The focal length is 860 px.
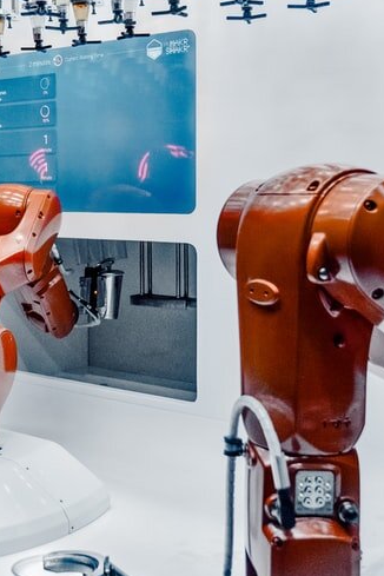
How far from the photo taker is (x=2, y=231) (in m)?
3.43

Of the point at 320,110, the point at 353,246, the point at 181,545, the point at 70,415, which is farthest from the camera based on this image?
the point at 70,415

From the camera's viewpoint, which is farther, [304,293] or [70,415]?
[70,415]

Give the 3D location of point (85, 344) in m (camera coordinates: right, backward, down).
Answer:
(-0.65, -5.24, 0.34)

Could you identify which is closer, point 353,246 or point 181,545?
point 353,246

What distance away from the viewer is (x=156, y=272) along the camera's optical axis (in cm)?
489

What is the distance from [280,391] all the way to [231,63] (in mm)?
2630

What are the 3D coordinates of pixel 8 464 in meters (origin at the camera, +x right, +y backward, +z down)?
(-0.65, -3.08, 0.62)

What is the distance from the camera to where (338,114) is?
3.45 meters

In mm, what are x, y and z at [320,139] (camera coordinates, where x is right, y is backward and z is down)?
(527, -3511, -608)

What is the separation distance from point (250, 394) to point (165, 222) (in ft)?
8.82

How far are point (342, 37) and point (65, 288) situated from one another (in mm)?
1530

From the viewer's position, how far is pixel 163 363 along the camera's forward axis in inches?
197

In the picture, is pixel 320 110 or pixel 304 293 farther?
pixel 320 110

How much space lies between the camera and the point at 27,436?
3.40 meters

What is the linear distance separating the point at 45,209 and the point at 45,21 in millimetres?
1158

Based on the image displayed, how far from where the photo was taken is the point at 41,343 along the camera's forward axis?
16.6 ft

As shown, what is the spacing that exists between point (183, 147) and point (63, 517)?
175cm

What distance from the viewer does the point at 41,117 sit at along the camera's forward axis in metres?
4.42

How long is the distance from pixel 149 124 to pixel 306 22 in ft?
3.06

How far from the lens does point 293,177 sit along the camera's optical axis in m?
1.46

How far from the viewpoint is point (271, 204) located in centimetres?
142

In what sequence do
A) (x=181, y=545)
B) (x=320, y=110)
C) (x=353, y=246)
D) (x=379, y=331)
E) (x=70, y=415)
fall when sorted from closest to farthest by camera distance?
(x=353, y=246), (x=379, y=331), (x=181, y=545), (x=320, y=110), (x=70, y=415)
